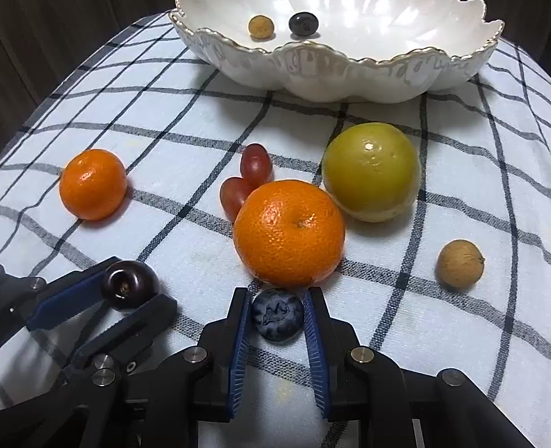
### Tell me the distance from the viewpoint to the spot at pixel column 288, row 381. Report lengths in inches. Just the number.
4

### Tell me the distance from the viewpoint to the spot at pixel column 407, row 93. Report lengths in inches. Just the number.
6

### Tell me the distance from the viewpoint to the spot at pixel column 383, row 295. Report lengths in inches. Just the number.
5

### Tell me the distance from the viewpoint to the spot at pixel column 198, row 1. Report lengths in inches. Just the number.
9

